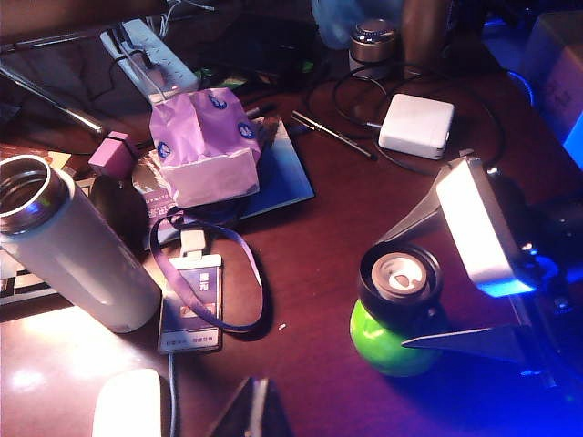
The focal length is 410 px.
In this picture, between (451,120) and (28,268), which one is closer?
(28,268)

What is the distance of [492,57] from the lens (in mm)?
621

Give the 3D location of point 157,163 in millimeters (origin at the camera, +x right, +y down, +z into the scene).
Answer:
(-185, -73, 538)

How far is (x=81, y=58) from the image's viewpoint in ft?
2.356

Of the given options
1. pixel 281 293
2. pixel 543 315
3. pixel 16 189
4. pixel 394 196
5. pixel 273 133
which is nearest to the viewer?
pixel 543 315

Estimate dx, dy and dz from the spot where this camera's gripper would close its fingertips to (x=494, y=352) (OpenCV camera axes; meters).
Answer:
(0.132, 0.046, 0.167)

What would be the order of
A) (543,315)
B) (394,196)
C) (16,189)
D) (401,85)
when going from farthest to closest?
(401,85) → (394,196) → (16,189) → (543,315)

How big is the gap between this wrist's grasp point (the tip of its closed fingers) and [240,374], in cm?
31.7

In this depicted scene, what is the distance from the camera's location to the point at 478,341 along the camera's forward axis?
269mm

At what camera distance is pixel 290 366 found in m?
0.390

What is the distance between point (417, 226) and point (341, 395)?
0.558 feet

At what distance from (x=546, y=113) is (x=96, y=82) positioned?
27.88 inches

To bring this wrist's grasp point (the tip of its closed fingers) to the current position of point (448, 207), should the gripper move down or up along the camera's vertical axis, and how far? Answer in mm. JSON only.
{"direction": "up", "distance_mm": 45}

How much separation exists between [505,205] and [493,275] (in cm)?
3.7

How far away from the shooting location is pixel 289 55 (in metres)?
0.612

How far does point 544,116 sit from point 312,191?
0.398 m

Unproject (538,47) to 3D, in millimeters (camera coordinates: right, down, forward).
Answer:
(364, -262, 631)

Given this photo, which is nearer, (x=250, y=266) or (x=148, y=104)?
(x=250, y=266)

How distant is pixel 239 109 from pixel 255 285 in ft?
0.716

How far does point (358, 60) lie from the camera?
59.3cm

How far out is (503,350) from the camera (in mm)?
258

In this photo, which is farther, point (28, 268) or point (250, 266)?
point (250, 266)

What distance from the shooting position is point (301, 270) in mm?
447

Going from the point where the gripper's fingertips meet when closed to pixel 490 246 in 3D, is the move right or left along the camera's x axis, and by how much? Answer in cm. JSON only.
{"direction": "right", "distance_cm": 10.4}

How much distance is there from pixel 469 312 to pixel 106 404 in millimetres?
347

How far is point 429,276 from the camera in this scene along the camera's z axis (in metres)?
0.311

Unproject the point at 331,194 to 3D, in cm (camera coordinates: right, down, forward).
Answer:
(3.9, -3.1, 50.3)
